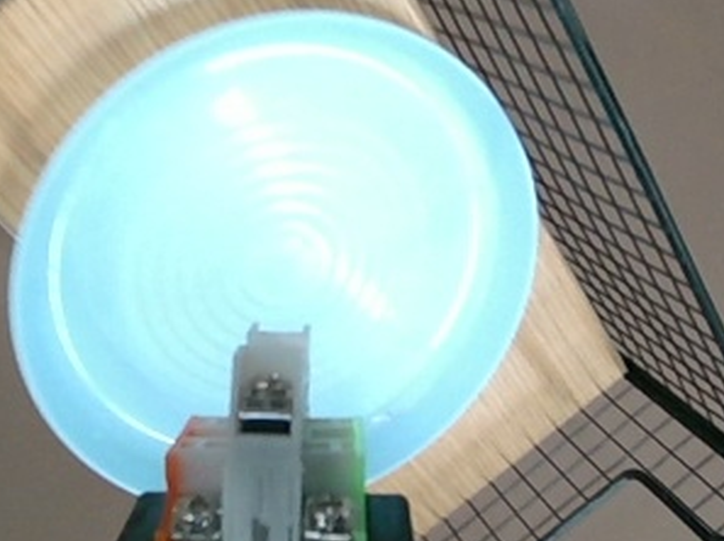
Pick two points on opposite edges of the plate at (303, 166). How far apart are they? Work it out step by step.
Actual span ~ 18.1 cm
Edges: (12, 262), (535, 234)
Apparent span = sqrt((535 - 12)**2 + (262 - 234)**2) = 524 px
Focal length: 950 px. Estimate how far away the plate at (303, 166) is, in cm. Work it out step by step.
Depth = focal length * actual span / apparent span = 950 * 18.1 / 524 = 32.8 cm
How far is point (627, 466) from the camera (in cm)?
39.8
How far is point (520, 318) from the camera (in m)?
0.35
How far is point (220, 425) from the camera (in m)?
0.16
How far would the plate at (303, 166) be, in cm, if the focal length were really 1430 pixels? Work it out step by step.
Depth = focal length * actual span / apparent span = 1430 * 18.1 / 524 = 49.4 cm
